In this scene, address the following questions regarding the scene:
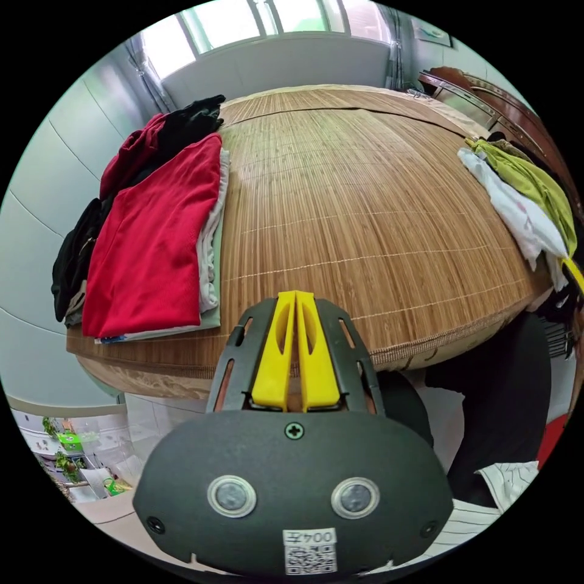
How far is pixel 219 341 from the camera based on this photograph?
213 mm

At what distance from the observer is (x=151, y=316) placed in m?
0.17

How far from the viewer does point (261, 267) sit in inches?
9.42

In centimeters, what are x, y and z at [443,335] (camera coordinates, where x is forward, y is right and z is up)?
(17.5, 20.1, -5.1)

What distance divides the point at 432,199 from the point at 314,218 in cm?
25.8

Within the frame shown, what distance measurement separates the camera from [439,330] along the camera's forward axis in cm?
17.8

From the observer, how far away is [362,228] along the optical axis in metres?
0.24

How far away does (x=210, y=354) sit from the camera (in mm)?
209

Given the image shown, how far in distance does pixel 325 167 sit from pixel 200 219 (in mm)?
269

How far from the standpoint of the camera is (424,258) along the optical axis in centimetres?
21.1

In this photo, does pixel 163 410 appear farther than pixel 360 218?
Yes

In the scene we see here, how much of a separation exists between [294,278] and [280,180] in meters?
0.23

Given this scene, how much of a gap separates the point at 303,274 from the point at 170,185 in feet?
1.24

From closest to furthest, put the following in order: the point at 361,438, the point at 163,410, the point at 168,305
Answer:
1. the point at 361,438
2. the point at 168,305
3. the point at 163,410

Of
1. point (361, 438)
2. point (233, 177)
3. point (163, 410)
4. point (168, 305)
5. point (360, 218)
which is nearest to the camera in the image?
point (361, 438)

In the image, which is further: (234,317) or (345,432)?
(234,317)

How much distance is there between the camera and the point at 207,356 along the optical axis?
0.688ft

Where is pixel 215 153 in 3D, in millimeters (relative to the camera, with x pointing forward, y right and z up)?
(248, -156, 286)

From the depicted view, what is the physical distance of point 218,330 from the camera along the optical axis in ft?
0.72

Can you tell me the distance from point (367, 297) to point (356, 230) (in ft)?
0.35

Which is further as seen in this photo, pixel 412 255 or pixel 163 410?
pixel 163 410

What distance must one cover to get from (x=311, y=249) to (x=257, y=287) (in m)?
0.09

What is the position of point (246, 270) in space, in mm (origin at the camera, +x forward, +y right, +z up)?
(241, -69, 39)
